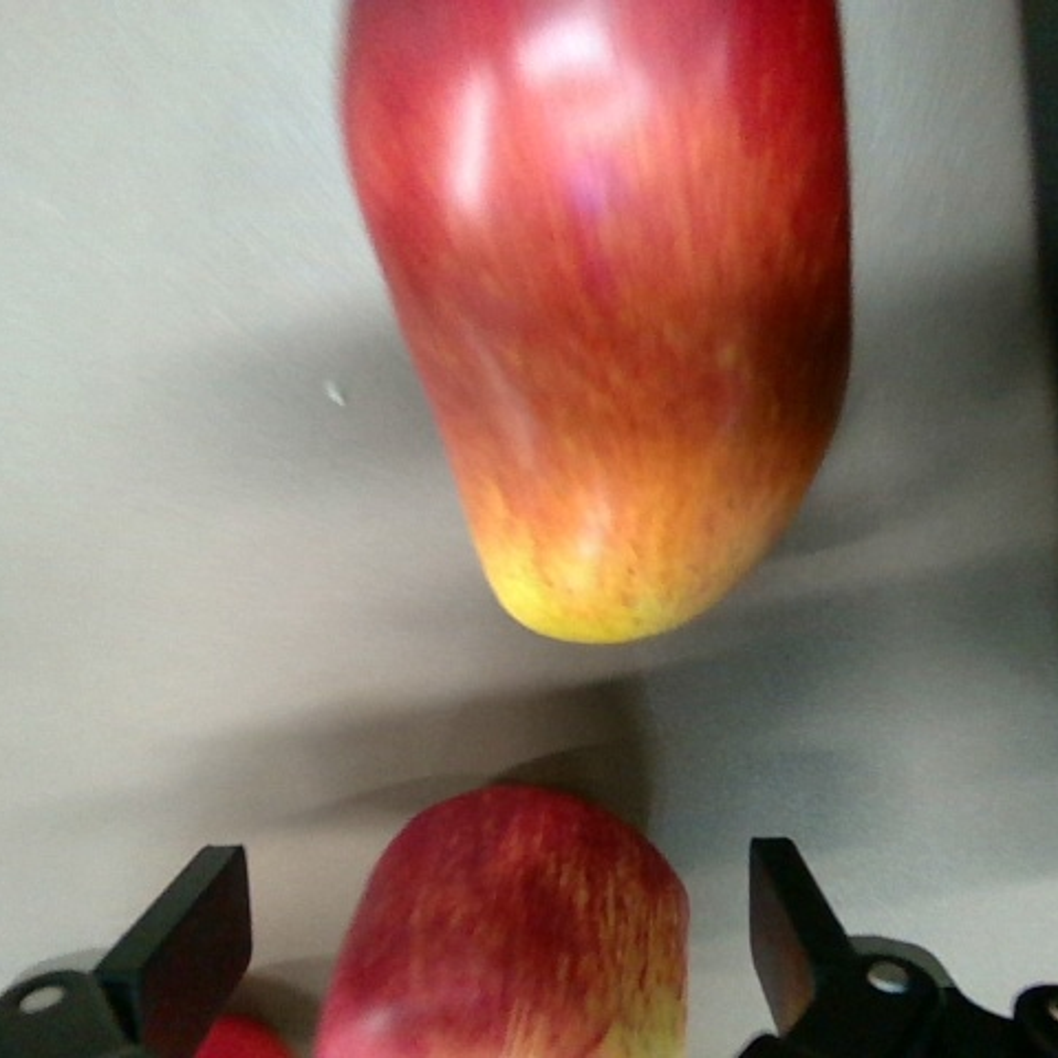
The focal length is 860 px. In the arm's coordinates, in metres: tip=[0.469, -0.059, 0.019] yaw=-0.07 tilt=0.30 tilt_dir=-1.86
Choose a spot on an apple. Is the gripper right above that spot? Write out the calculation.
Apple: at (602, 192)
Going straight down, the gripper lands at: (504, 861)
Error right in the picture ≈ 0.020 m
Error up in the picture ≈ 0.120 m
Picture right, in the arm's axes = (cos(yaw), sin(yaw)) = (cos(-0.07), sin(-0.07)) = (0.998, -0.070)
Picture up, in the arm's axes = (-sin(yaw), cos(yaw)) = (0.070, 0.998)
Move = error right · picture right + error up · picture up = 0.020 · (0.998, -0.070) + 0.120 · (0.070, 0.998) = (0.028, 0.118) m
Target = tip + move = (0.469, -0.059) + (0.028, 0.118) = (0.497, 0.059) m
Length of the move = √(0.028² + 0.118²) = 0.121 m
Lined up (within 0.02 m)? 0.121 ≥ 0.02, so no
